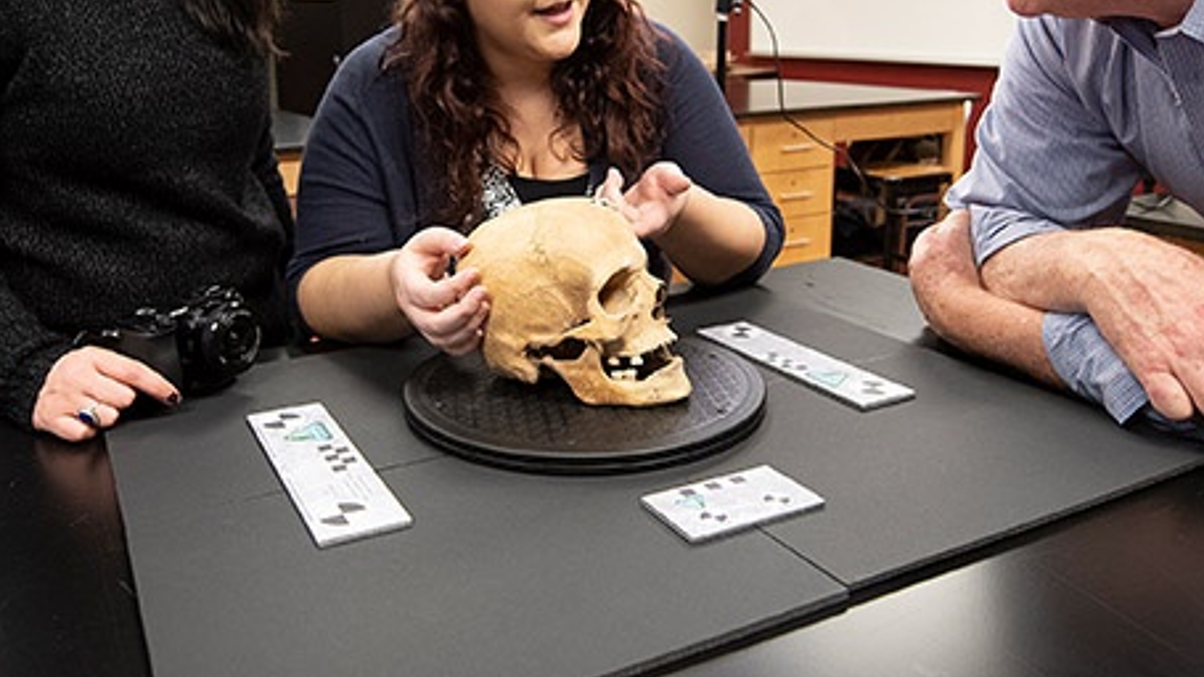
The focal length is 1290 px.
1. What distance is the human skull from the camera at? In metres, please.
I'd say 0.957 meters.
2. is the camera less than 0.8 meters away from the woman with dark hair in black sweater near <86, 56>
no
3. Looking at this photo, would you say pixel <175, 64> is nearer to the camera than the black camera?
no
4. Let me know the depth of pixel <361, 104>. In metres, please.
1.289 meters from the camera.
